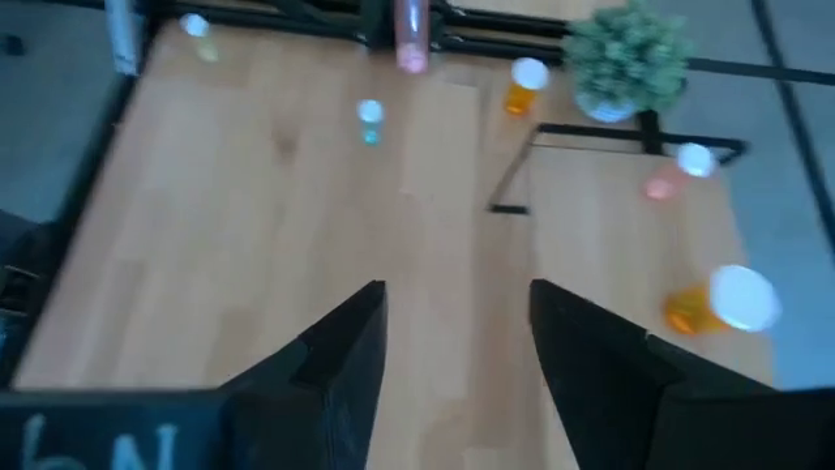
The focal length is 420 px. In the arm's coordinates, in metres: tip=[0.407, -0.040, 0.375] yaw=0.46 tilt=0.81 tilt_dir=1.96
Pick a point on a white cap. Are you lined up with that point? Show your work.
White cap: pixel (744, 295)
Where the gripper would land if lowered vertically: (397, 400)
Error right in the picture ≈ 0.232 m
Error up in the picture ≈ 0.057 m
Picture right, in the arm's axes = (cos(yaw), sin(yaw)) = (cos(0.46), sin(0.46)) = (0.896, 0.444)
Picture up, in the arm's axes = (-sin(yaw), cos(yaw)) = (-0.444, 0.896)
Move = error right · picture right + error up · picture up = 0.232 · (0.896, 0.444) + 0.057 · (-0.444, 0.896) = (0.183, 0.154) m
Goal = tip + move = (0.407, -0.040) + (0.183, 0.154) = (0.590, 0.114) m
Length of the move = √(0.183² + 0.154²) = 0.239 m
Lined up (within 0.02 m)? 0.239 ≥ 0.02, so no
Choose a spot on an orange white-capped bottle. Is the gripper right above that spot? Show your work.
Orange white-capped bottle: pixel (694, 165)
Where the gripper would land if lowered vertically: (397, 400)
Error right in the picture ≈ 0.231 m
Error up in the picture ≈ 0.169 m
Picture right, in the arm's axes = (cos(yaw), sin(yaw)) = (cos(0.46), sin(0.46)) = (0.896, 0.444)
Picture up, in the arm's axes = (-sin(yaw), cos(yaw)) = (-0.444, 0.896)
Move = error right · picture right + error up · picture up = 0.231 · (0.896, 0.444) + 0.169 · (-0.444, 0.896) = (0.132, 0.254) m
Goal = tip + move = (0.407, -0.040) + (0.132, 0.254) = (0.539, 0.214) m
Length of the move = √(0.132² + 0.254²) = 0.286 m
Lined up (within 0.02 m)? 0.286 ≥ 0.02, so no
